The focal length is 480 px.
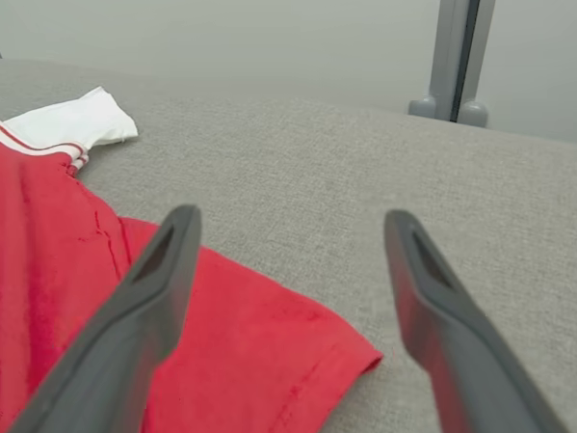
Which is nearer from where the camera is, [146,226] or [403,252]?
[403,252]

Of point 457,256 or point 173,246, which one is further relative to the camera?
point 457,256

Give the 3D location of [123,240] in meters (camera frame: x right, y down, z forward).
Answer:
(-0.088, 0.012, 0.255)

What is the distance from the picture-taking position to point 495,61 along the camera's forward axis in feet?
1.983

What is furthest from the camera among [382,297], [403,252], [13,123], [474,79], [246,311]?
[474,79]

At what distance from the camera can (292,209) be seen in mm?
299

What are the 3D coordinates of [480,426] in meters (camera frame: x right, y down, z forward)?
(0.026, 0.028, 0.064)

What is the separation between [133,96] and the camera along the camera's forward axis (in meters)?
0.460

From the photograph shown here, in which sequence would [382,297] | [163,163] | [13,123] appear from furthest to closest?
[13,123] → [163,163] → [382,297]

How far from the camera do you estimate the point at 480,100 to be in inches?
25.46

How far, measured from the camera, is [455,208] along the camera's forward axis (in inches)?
11.60

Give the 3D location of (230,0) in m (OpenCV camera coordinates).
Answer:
(-0.089, -0.336, 0.718)

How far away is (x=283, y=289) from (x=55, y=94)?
1.241 feet

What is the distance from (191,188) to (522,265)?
0.691 ft

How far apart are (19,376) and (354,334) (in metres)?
0.141

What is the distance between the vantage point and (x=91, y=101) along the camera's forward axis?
43.7 cm

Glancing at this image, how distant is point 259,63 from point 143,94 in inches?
13.39

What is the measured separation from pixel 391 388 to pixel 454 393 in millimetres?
147

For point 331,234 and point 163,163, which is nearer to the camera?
point 331,234

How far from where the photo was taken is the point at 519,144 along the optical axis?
1.214 ft

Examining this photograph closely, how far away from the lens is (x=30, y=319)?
222 mm

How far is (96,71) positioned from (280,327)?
0.441m

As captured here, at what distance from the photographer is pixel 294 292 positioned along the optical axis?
22.7 cm
